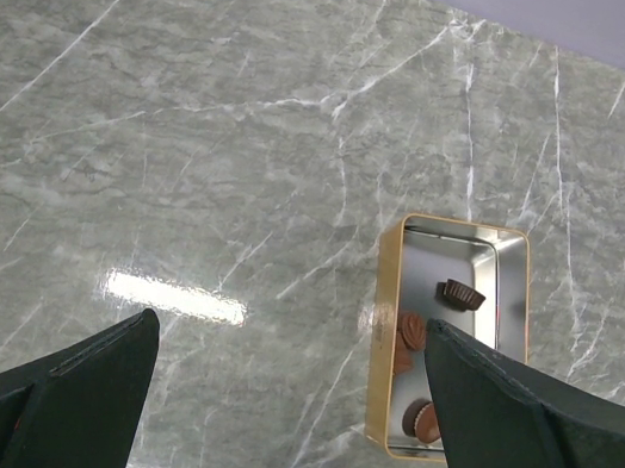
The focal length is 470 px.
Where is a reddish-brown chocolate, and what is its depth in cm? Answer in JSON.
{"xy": [412, 326], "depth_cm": 39.6}
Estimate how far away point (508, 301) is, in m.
0.41
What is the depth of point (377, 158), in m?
0.43
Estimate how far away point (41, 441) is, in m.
0.09
